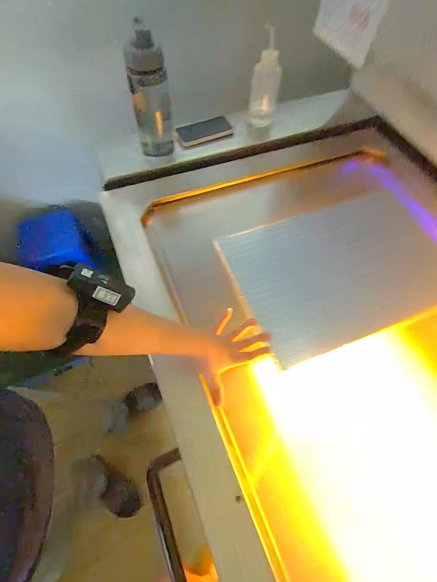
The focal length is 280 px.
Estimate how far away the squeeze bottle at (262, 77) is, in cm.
74.3
